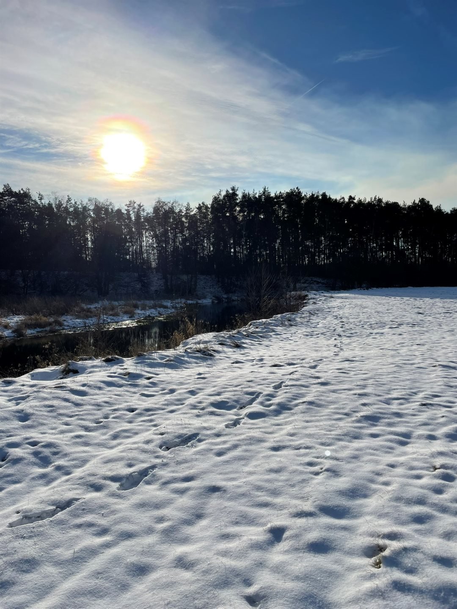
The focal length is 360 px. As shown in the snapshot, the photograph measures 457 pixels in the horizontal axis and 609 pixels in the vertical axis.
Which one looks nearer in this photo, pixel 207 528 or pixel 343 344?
pixel 207 528

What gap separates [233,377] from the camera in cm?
645

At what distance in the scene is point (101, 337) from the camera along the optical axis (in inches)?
541

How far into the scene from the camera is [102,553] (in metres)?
2.45

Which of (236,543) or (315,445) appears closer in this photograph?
(236,543)

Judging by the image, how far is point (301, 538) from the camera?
8.25 feet

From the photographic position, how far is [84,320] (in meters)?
23.2

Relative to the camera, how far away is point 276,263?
5028cm

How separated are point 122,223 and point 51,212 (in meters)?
12.0

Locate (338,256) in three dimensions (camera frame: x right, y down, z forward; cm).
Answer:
(1520, -668, 4991)

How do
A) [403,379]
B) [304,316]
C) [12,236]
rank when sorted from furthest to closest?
[12,236] → [304,316] → [403,379]

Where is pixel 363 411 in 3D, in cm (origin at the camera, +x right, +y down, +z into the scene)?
(179, 142, 479)

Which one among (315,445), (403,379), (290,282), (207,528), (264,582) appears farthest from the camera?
(290,282)

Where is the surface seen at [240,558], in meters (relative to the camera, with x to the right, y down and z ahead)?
(0.08, 1.66, 2.37)

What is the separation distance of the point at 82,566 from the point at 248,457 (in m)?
1.79

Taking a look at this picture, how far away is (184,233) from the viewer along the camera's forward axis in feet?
173

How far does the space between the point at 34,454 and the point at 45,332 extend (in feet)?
59.1

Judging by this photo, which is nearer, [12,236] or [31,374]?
[31,374]

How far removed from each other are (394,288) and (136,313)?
25.4 meters

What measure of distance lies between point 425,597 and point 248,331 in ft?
31.3

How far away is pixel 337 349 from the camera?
9.09 m

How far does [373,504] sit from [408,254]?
5399cm

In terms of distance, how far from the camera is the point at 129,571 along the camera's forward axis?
2.30m
